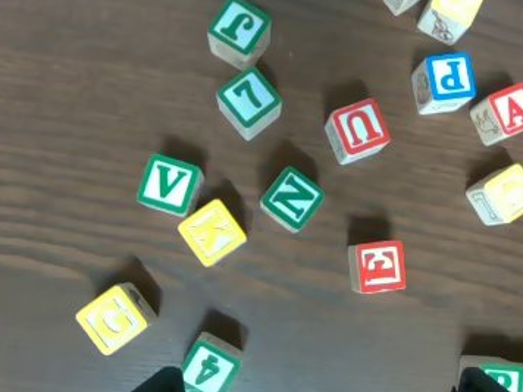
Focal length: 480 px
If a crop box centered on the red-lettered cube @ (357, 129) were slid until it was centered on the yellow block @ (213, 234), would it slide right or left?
left
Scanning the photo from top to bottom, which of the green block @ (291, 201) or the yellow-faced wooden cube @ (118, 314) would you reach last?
the yellow-faced wooden cube
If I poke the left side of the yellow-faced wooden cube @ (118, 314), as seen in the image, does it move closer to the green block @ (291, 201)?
yes
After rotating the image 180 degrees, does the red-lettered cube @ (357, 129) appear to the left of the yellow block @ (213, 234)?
yes
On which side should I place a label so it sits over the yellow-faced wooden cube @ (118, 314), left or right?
left
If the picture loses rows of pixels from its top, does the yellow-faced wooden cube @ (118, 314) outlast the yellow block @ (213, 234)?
yes
